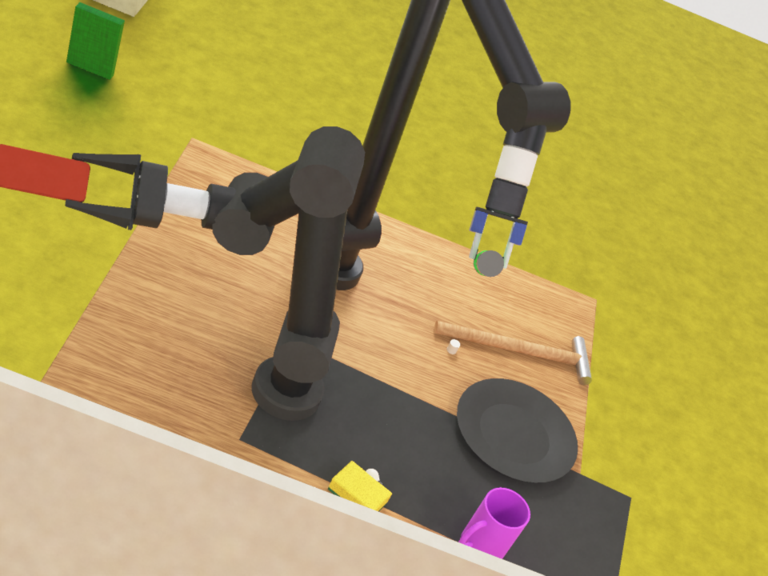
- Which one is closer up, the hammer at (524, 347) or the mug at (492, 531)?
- The mug.
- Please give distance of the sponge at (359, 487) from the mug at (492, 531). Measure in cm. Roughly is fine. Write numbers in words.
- Twenty-three centimetres.
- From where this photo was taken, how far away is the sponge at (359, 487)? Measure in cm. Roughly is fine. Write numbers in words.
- One hundred ninety-one centimetres.
